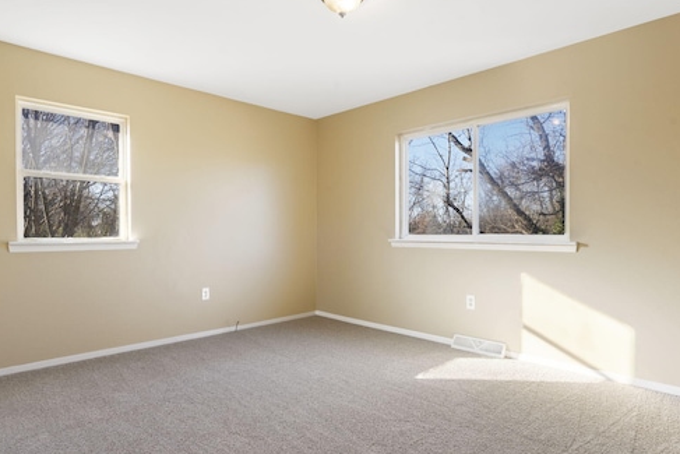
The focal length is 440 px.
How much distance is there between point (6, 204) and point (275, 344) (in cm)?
238

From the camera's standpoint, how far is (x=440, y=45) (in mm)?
3291

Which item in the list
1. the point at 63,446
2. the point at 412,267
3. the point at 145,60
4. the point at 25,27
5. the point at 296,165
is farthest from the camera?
the point at 296,165

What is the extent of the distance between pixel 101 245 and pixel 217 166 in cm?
133

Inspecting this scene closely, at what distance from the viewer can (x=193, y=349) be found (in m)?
3.80

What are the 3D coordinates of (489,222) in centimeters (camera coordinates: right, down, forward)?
(132, -3, 389)

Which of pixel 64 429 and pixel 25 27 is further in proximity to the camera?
pixel 25 27

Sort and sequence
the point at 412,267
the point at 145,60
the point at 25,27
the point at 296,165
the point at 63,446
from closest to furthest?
the point at 63,446 < the point at 25,27 < the point at 145,60 < the point at 412,267 < the point at 296,165

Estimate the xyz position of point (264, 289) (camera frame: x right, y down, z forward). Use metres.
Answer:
(-0.83, 0.70, 4.80)

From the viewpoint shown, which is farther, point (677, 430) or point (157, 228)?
point (157, 228)

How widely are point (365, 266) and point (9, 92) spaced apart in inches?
135

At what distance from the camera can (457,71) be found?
383cm

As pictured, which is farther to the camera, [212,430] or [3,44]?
[3,44]

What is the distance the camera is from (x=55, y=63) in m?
3.38

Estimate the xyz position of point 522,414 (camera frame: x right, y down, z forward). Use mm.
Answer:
(1048, 1076, 2521)

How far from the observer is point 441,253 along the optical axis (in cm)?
411

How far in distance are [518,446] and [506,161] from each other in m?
2.36

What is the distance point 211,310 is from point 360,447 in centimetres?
263

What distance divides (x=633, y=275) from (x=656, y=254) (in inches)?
7.8

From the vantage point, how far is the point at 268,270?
4.85 m

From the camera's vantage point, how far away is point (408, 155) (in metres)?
4.50

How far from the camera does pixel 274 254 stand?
16.1 ft

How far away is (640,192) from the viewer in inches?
118
